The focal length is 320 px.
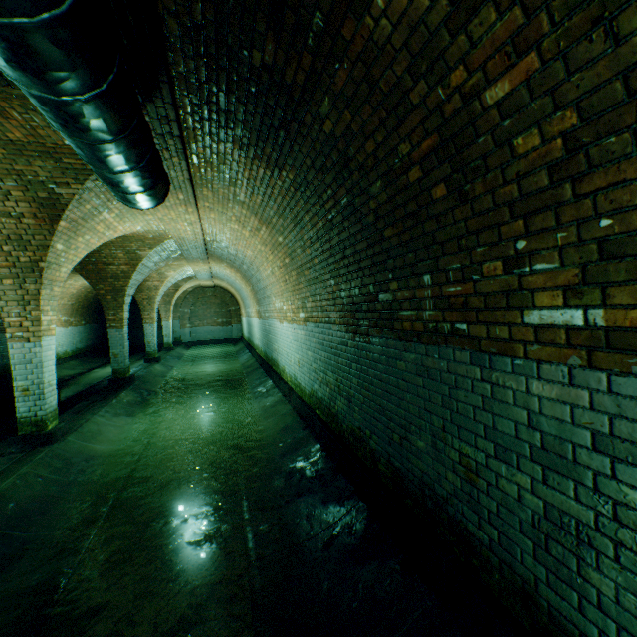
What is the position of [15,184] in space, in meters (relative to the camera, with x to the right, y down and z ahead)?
(-4.28, -1.89, 4.50)

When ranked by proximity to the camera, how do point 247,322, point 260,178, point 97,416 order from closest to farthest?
point 260,178, point 97,416, point 247,322

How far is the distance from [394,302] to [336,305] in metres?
1.50

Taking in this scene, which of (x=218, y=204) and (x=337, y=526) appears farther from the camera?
(x=218, y=204)

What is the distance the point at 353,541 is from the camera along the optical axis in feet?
10.2

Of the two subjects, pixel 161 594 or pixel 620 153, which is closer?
pixel 620 153

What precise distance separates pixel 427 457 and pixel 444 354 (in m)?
0.94

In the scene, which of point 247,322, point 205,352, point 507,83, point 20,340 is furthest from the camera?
point 205,352

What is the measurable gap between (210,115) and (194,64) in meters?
0.68

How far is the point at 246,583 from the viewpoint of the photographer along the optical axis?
3.07 m

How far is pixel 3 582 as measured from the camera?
301 cm

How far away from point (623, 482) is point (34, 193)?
22.4 feet

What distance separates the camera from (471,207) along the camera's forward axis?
1888 mm

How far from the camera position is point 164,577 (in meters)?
3.19

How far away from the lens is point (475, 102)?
162 centimetres

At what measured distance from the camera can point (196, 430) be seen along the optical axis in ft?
23.7

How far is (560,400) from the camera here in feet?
5.07

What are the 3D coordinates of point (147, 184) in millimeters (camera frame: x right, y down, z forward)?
(-1706, -1338, 3184)

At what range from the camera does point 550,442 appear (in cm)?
161

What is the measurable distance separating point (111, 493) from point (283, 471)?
2.45 m

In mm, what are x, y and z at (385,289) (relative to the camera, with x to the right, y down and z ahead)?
(640, -280, 3033)

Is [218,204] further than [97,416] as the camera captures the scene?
No

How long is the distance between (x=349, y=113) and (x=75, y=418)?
8.15 meters
